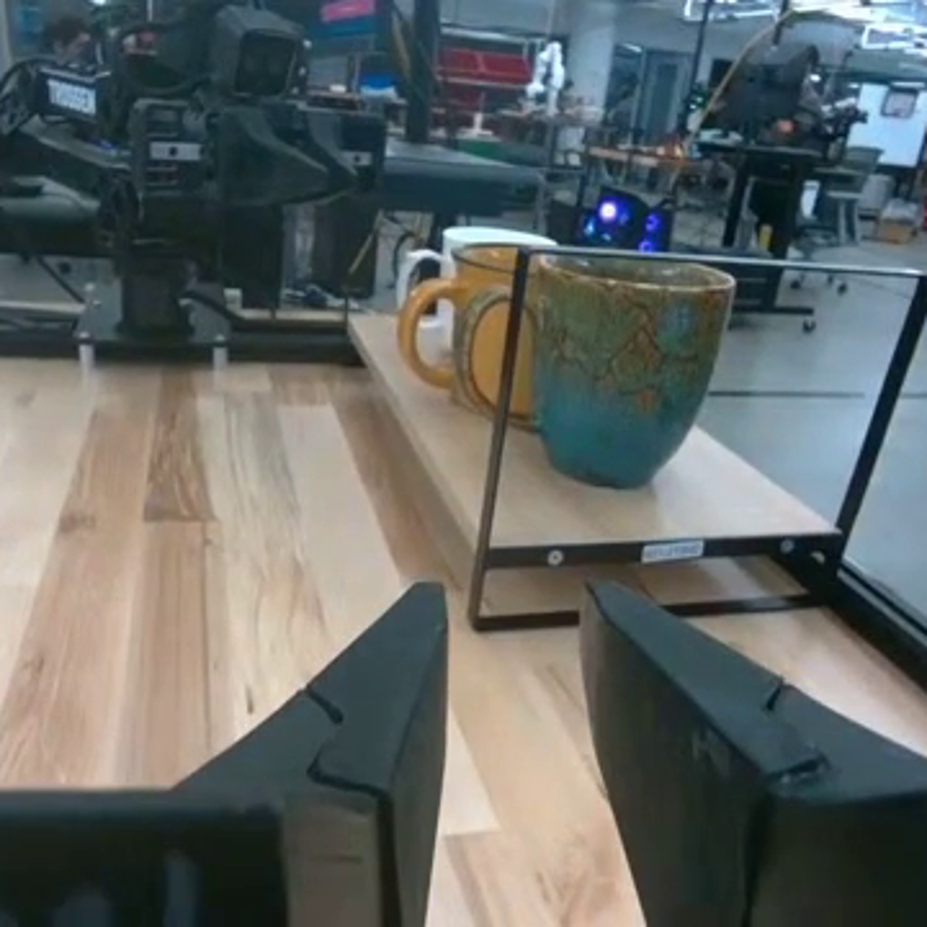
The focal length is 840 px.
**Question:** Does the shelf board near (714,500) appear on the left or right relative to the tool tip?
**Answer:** right

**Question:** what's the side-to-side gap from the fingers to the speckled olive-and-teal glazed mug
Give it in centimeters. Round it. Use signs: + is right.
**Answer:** 8

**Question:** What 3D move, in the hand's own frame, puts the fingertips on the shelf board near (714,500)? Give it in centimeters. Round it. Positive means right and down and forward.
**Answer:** (14, 12, 33)

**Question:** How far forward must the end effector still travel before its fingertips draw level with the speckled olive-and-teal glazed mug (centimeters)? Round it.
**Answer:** 31

